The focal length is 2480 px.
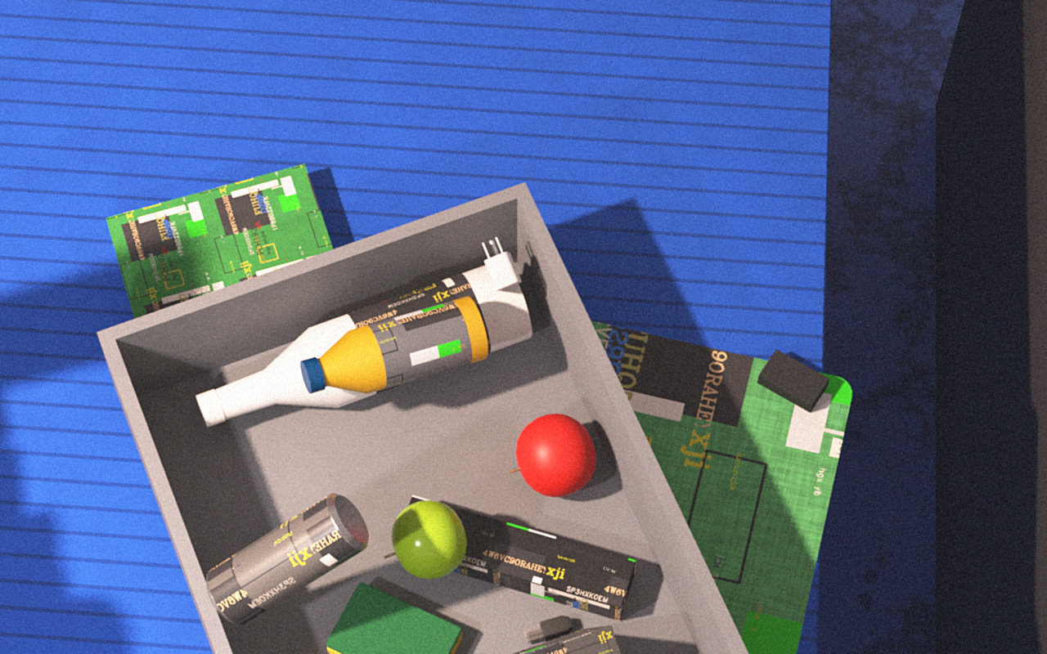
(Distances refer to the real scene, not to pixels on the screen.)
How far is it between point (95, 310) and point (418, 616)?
17.19 inches

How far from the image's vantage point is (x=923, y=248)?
3.363 m

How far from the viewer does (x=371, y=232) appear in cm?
233.1

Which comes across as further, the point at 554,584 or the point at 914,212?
the point at 914,212

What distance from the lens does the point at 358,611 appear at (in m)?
2.128

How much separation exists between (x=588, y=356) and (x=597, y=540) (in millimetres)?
166

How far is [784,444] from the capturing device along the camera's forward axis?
223.1 cm

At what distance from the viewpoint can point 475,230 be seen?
2230 millimetres

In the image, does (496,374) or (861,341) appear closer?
(496,374)

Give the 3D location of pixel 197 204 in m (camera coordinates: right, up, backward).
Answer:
(-0.303, 0.114, -2.309)

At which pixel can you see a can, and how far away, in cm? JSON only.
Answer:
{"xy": [287, 559], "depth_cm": 200.4}

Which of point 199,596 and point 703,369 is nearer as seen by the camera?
point 199,596

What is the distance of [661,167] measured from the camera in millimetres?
2365

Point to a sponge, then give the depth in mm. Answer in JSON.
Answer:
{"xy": [390, 627], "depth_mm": 2121}

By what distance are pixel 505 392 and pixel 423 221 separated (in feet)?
0.580

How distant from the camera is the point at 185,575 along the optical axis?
2123 mm

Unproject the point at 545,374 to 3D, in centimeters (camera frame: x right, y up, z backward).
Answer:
(2.0, -4.3, -226.0)

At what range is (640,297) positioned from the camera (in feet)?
7.546

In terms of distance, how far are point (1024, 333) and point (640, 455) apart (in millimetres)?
671
